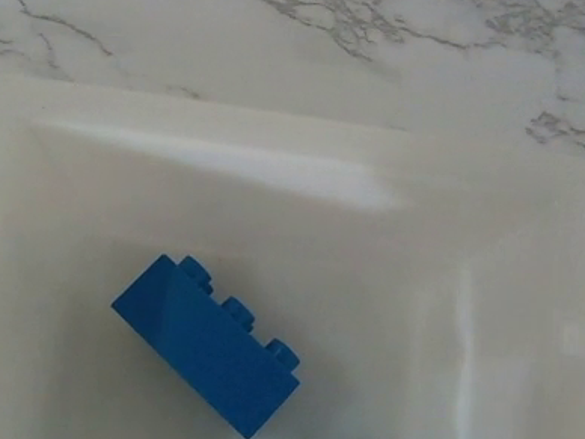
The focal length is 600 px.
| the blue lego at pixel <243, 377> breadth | 0.9 in |
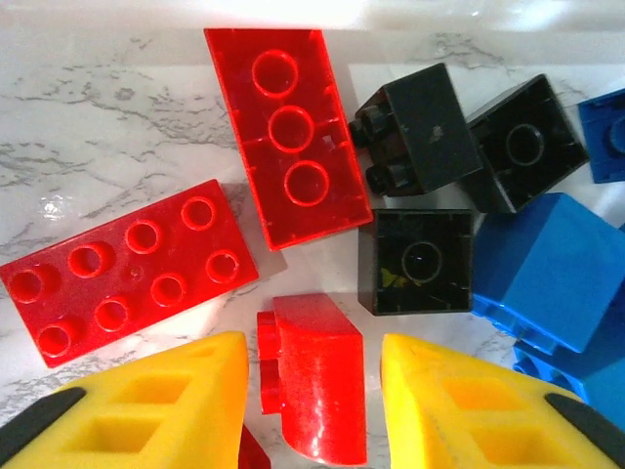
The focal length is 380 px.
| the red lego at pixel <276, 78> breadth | 1.2 in |
